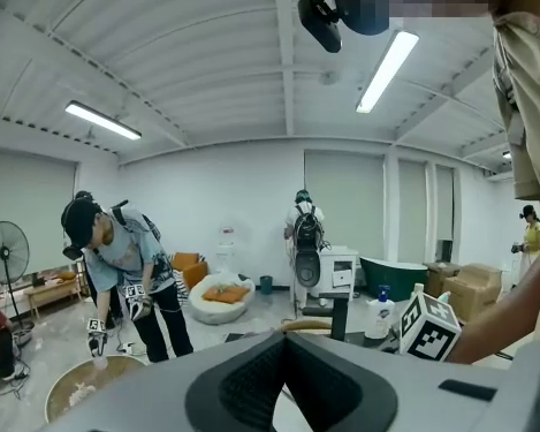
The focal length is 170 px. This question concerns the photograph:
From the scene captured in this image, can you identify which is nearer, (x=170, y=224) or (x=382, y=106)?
(x=382, y=106)

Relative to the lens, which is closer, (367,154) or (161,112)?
(161,112)

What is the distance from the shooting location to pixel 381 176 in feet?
9.828

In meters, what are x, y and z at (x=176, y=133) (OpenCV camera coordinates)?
(-1.631, -1.498, 2.820)

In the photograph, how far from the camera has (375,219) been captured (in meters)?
2.926

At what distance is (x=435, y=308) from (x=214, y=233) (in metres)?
3.259

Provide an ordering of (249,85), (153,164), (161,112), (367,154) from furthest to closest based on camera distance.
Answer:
(153,164) → (367,154) → (161,112) → (249,85)

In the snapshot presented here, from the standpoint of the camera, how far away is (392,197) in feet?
9.111

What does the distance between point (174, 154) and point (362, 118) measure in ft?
11.658

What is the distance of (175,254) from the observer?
10.387ft

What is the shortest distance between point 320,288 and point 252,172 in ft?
7.623

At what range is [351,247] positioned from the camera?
2936 mm

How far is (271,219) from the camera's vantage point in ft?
10.063

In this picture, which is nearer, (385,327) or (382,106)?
(385,327)

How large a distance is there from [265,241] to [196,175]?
6.069 feet

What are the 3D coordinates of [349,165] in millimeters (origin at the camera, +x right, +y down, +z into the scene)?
(1476, -995, 3087)

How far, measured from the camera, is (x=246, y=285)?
233.8 cm

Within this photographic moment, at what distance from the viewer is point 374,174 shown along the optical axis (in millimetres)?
3015

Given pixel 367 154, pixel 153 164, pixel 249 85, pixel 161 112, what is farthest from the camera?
pixel 153 164

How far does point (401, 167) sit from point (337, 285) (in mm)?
2620

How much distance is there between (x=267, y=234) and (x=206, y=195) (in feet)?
4.512

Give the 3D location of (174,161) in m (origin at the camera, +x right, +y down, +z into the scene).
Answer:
(-1.953, -1.156, 3.361)

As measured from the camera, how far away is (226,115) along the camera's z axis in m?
2.648
